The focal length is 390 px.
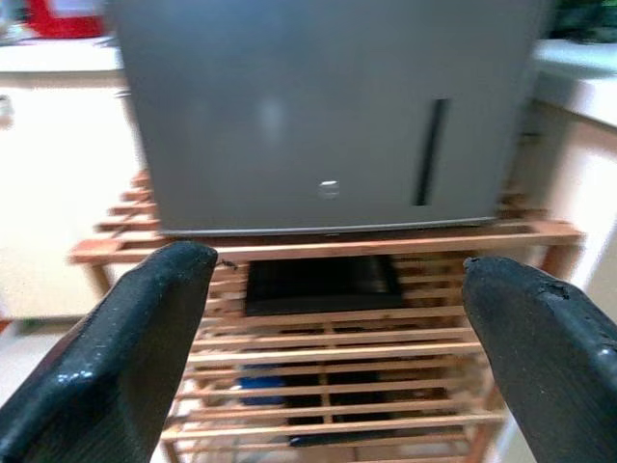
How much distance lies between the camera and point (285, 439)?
32.53 inches

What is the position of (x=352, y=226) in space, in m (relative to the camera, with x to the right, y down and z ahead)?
(0.054, 0.000, 0.475)

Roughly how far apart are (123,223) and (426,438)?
70.2 centimetres

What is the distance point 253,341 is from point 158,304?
60.0 centimetres

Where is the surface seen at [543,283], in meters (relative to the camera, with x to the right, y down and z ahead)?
(0.046, 0.011, 0.075)

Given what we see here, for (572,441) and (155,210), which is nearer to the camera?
(572,441)

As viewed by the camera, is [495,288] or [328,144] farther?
[328,144]

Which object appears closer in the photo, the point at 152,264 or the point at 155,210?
the point at 152,264

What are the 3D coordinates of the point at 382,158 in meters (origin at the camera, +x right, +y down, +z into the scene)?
(0.083, -0.075, 0.434)

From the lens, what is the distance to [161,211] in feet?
1.542

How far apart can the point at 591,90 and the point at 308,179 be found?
33.5cm

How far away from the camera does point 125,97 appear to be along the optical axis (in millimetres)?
401

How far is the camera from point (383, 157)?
0.434 meters

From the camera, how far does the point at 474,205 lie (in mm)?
466

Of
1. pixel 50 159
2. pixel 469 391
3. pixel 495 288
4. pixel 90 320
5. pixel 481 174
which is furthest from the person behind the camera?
pixel 50 159

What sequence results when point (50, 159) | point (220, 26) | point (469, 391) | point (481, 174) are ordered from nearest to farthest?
point (220, 26) → point (481, 174) → point (469, 391) → point (50, 159)

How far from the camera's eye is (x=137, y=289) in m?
0.069

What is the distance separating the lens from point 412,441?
0.793 meters

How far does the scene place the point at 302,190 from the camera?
45.2 cm

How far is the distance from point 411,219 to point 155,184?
0.305 m

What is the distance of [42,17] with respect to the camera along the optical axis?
100.4 centimetres

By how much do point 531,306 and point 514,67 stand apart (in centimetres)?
39.4

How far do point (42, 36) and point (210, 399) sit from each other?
1012 millimetres
